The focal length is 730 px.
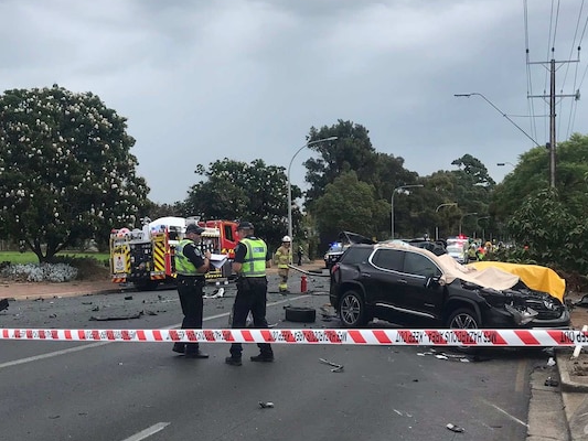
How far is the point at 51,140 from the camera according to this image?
31361 mm

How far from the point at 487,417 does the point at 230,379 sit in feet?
10.2

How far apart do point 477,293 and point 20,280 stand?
23.7 m

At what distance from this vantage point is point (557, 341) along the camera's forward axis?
232 inches

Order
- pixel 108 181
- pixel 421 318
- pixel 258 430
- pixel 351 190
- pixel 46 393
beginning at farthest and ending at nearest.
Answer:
pixel 351 190 → pixel 108 181 → pixel 421 318 → pixel 46 393 → pixel 258 430

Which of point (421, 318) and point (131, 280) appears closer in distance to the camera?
point (421, 318)

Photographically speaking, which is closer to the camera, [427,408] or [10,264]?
[427,408]

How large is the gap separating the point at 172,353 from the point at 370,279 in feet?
14.0

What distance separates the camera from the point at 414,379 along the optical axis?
30.6 feet

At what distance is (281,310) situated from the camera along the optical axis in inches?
690

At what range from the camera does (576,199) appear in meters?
26.1

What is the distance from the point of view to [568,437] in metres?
6.83

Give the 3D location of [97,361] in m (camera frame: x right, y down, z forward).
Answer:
(-2.74, 1.96, 9.97)

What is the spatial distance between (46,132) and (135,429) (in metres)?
27.1

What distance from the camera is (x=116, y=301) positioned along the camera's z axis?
835 inches

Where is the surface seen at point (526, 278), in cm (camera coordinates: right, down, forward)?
(412, 103, 1306)

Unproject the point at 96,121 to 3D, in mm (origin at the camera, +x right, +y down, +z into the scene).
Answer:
(-9057, -4523, 33234)

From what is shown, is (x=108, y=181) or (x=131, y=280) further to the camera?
(x=108, y=181)

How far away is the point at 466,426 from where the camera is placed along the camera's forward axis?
23.3 ft

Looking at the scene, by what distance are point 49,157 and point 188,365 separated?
2373 cm

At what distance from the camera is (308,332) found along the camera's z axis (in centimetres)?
758

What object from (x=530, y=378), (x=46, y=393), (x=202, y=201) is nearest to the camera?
(x=46, y=393)

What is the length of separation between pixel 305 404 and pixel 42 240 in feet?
87.4
